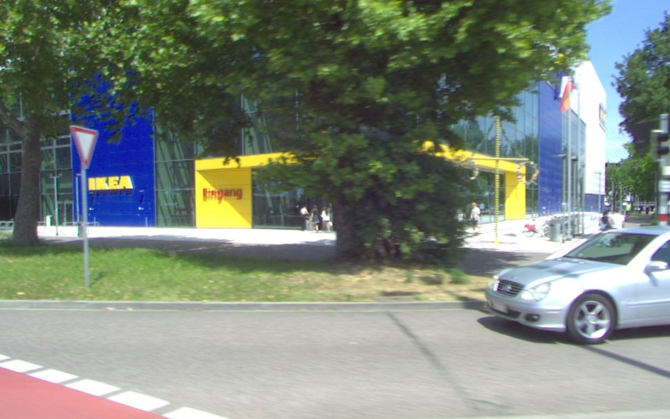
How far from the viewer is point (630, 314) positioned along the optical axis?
664 centimetres

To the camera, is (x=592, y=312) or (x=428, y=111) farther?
(x=428, y=111)

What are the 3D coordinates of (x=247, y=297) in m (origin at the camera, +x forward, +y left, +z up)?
(9.31, 1.53, -1.49)

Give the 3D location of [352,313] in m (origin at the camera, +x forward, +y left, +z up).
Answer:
(8.72, -0.29, -1.63)

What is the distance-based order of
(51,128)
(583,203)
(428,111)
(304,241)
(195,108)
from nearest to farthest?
(428,111) → (195,108) → (51,128) → (304,241) → (583,203)

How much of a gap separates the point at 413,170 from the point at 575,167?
68.9 feet

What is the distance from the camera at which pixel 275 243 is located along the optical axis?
27939 millimetres

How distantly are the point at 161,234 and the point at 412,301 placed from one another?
29.4 meters

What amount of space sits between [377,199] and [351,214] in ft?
2.37

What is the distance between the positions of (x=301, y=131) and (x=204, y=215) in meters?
30.5

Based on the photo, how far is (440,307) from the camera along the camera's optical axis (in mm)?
9148

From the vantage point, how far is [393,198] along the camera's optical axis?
12.0 metres

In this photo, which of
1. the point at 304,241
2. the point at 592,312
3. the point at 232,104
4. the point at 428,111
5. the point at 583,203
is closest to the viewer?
the point at 592,312

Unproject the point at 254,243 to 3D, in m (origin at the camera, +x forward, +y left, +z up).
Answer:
(28.15, 4.22, -1.74)

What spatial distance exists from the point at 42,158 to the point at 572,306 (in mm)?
20957

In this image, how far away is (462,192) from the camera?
13.2m

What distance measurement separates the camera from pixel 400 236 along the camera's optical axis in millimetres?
11983

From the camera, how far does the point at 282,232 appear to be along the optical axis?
115 feet

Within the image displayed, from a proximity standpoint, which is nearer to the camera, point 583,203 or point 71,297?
point 71,297

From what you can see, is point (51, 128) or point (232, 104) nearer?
point (232, 104)

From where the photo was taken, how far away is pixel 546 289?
686cm

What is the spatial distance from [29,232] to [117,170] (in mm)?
26576

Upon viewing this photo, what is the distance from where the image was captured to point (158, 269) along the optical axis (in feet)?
40.6
